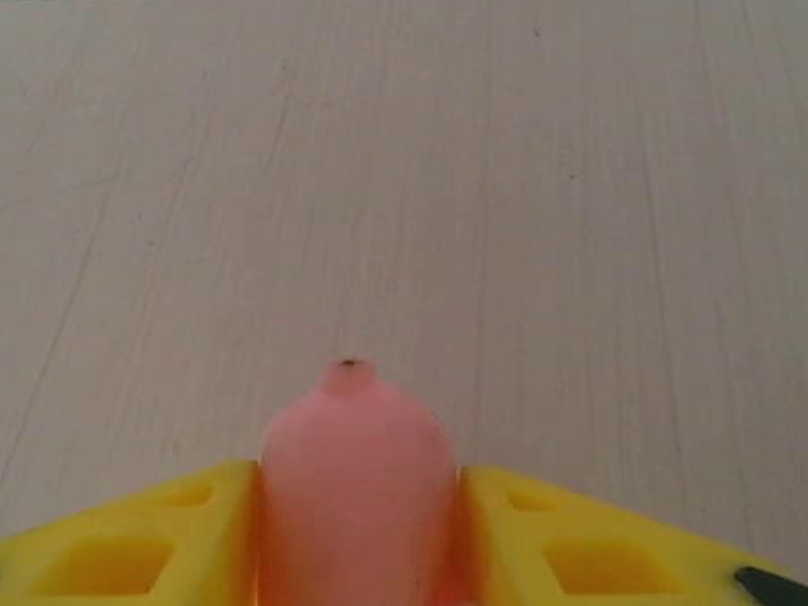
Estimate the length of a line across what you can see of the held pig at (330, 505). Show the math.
Real size ~ 2.4 cm
Endpoints: (261, 505), (455, 505)
Size in the image = 455 - 261 = 194 px
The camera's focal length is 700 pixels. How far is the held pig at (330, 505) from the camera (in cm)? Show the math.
Depth = focal length * real size / size in the image = 700 * 2.4 / 194 = 8.7 cm
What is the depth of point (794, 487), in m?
0.104
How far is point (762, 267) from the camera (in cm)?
12.3
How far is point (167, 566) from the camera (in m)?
0.064
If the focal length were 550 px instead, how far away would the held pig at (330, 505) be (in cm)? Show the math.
Depth = focal length * real size / size in the image = 550 * 2.4 / 194 = 6.8 cm
